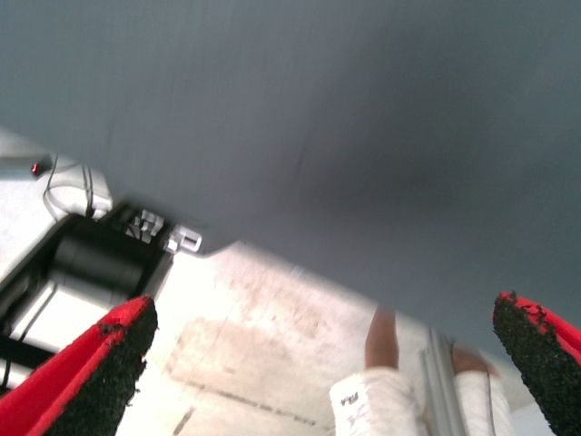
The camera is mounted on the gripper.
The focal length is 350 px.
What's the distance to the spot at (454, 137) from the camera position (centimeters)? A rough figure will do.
around 19 cm
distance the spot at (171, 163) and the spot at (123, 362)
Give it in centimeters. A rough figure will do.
around 17 cm
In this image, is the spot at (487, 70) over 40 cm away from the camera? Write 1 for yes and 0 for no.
0
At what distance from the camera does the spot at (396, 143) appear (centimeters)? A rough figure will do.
around 20 cm
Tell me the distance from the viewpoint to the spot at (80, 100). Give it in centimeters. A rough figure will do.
around 21 cm
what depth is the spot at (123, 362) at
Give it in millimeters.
around 77 mm
